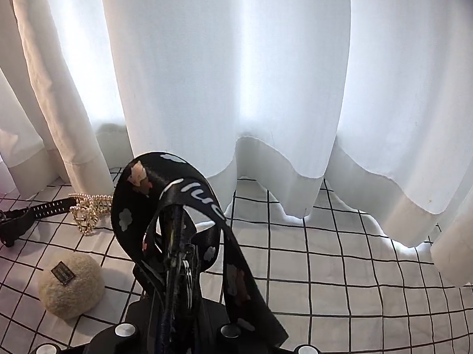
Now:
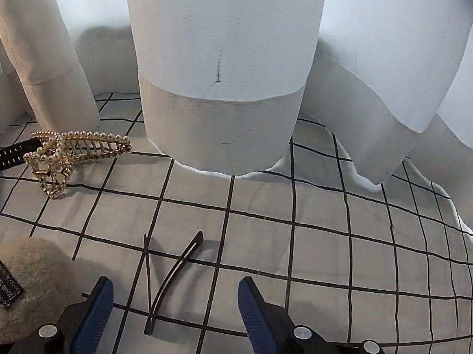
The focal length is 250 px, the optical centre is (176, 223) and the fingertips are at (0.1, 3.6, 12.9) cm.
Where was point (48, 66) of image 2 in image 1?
[84, 154]
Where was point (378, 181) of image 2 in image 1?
[297, 213]
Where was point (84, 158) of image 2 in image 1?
[105, 212]
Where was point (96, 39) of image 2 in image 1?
[108, 132]
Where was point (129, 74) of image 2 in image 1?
[130, 155]
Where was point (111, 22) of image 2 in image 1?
[117, 122]
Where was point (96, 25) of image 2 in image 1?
[108, 122]
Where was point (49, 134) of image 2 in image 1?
[83, 196]
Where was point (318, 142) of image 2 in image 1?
[254, 193]
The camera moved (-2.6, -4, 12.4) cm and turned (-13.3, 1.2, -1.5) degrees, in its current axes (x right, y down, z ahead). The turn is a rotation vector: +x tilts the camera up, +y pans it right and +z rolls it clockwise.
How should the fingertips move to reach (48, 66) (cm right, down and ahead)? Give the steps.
Same point in image 1: (84, 154)
Lens distortion: too large to triangulate
Depth ≈ 13.9 cm
Right of the camera ≈ -9.4 cm
Down from the camera ≈ -11.6 cm
Offset = (right, down, depth) - fingertips = (-9.4, -11.6, 13.9) - (0.1, 3.6, 12.9) = (-9.5, -15.2, 1.0) cm
Between the fingers? no
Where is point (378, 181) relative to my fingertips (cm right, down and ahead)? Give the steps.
Same point in image 1: (297, 213)
Lens distortion: too large to triangulate
Depth ≈ 16.1 cm
Right of the camera ≈ 17.6 cm
Down from the camera ≈ -3.6 cm
Offset = (right, down, depth) - fingertips = (17.6, -3.6, 16.1) - (0.1, 3.6, 12.9) = (17.5, -7.2, 3.2) cm
Between the fingers? no
